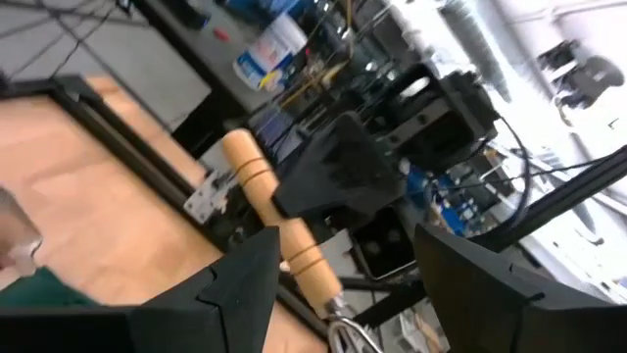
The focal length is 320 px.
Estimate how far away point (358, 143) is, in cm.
18.5
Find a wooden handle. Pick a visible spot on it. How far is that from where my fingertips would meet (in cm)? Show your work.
Where the fingertips would meet: at (345, 235), depth ≈ 11.0 cm
Wooden handle: at (314, 275), depth ≈ 14.4 cm
Forward = object depth − fingertip depth = 14.4 − 11.0 = 3.4 cm
Right of the fingertips ≈ -1.1 cm
Down from the fingertips ≈ 2.4 cm
Total distance = √(forward² + right² + down²) = √(3.4² + (-1.1)² + 2.4²) = 4.3 cm
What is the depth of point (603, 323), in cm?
4.3
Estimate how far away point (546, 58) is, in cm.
326.2
